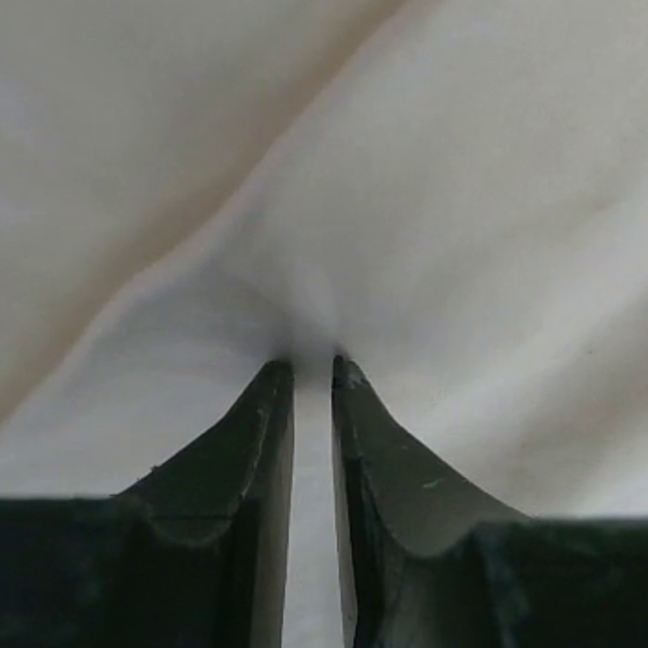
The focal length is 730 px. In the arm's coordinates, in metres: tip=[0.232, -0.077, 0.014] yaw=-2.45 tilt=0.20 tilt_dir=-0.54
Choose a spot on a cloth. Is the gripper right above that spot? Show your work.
Cloth: at (87, 128)
Spot straight below the gripper: (311, 369)
Gap right in the image: about -0.035 m
Gap up in the image: about 0.055 m
Image right, in the arm's axes = (cos(yaw), sin(yaw)) = (cos(-2.45), sin(-2.45)) = (-0.770, -0.638)
Image up, in the arm's axes = (-sin(yaw), cos(yaw)) = (0.638, -0.770)
Move = gap right * image right + gap up * image up = -0.035 * (-0.770, -0.638) + 0.055 * (0.638, -0.770) = (0.062, -0.020) m
New position = tip + move = (0.232, -0.077) + (0.062, -0.020) = (0.294, -0.097) m
Length of the move = sqrt(0.062^2 + (-0.020)^2) = 0.065 m
Lined up (within 0.02 m)? 0.065 >= 0.02, so no
